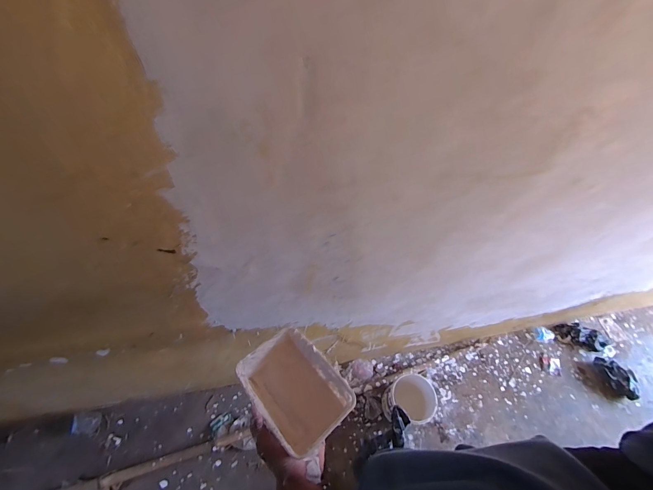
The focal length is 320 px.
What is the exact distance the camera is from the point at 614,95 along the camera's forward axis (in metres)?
0.459

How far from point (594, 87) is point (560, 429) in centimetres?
151.6

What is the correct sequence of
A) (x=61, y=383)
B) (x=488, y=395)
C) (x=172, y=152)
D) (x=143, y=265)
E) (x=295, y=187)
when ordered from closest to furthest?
(x=172, y=152)
(x=295, y=187)
(x=143, y=265)
(x=61, y=383)
(x=488, y=395)

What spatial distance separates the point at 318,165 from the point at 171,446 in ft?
4.255

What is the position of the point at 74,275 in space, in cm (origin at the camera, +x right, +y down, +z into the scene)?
(-41.1, 5.0, 52.2)

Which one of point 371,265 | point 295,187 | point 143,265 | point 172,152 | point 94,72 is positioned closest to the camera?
point 94,72

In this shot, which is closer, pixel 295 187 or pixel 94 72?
pixel 94 72

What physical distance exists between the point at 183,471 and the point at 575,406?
165.8 centimetres

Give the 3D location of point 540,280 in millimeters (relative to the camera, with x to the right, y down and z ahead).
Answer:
(728, 120, 1093)

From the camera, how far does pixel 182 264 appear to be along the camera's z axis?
1.919 ft

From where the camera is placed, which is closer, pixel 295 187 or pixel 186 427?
pixel 295 187

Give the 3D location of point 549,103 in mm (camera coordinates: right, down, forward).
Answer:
(311, -198, 448)

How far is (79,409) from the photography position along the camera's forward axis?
47.39 inches

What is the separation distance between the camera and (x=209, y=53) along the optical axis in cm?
31.2

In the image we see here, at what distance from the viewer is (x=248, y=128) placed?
376 mm

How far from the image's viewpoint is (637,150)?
1.719 ft

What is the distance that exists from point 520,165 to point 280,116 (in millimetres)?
431

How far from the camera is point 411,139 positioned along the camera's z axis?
1.504 feet

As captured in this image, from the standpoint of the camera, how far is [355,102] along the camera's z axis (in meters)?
0.387

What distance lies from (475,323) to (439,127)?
1137 mm

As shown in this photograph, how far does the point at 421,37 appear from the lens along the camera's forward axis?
33.7 cm

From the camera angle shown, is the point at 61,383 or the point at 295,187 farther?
the point at 61,383

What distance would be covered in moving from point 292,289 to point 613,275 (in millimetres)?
1218
